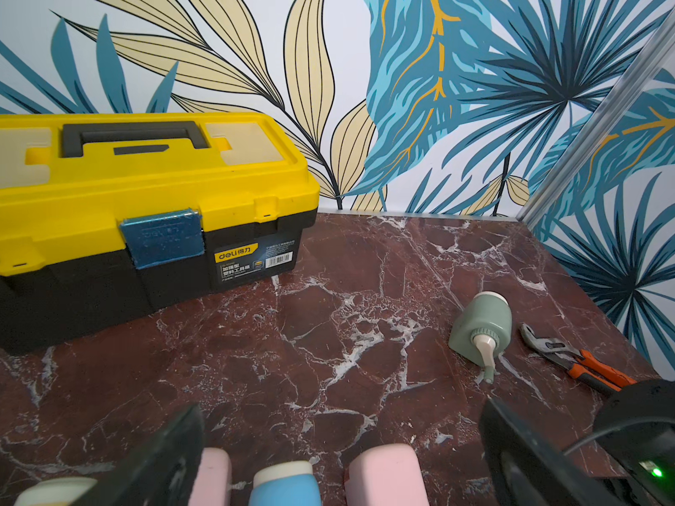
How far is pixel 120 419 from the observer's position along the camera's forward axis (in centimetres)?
29.2

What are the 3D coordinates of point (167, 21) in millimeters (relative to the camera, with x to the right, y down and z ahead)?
(-221, -283, 371)

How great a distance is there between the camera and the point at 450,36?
45.4 cm

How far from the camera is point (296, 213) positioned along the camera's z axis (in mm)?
360

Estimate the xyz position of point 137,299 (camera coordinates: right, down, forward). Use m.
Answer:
(-0.233, 0.050, 0.335)

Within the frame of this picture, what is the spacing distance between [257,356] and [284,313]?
6.7 cm

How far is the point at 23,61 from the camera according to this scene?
0.367 m

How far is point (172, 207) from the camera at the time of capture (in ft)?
0.915

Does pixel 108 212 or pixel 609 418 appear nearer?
pixel 609 418

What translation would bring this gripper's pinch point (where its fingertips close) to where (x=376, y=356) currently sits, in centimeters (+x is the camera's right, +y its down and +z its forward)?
(5.3, 8.6, 30.1)

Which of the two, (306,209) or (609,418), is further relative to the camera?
(306,209)

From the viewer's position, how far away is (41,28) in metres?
0.350

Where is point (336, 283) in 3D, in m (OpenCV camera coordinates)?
(-0.002, 0.046, 0.468)

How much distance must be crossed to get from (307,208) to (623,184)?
0.679 m

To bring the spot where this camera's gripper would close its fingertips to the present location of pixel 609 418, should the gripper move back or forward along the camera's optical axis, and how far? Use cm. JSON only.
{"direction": "forward", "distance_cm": 10.1}

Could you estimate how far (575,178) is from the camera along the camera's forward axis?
2.197 ft

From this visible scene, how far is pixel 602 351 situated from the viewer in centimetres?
49.4

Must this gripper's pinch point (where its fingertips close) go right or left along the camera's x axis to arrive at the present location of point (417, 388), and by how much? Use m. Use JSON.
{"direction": "right", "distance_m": 0.104}

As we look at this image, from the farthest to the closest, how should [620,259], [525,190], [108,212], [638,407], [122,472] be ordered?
[525,190], [620,259], [108,212], [638,407], [122,472]

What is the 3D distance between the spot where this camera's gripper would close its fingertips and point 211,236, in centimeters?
26.8

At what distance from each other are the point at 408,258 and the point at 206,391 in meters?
0.389

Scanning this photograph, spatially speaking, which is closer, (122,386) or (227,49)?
(122,386)

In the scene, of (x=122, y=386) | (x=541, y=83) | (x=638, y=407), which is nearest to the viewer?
(x=638, y=407)

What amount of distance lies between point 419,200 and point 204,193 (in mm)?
509

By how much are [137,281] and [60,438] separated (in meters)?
0.147

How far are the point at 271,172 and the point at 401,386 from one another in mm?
302

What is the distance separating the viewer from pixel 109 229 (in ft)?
0.825
